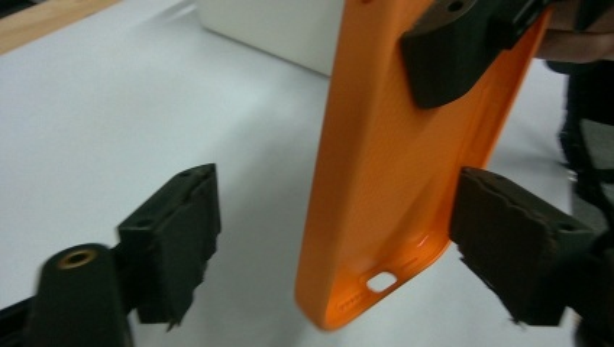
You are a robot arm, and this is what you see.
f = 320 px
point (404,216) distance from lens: 4.2 inches
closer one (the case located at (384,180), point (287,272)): The case located at (384,180)
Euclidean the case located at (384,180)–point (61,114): 11.1 inches
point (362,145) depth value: 2.4 inches
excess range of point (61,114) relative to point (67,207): 1.8 inches
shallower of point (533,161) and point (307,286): Point (307,286)
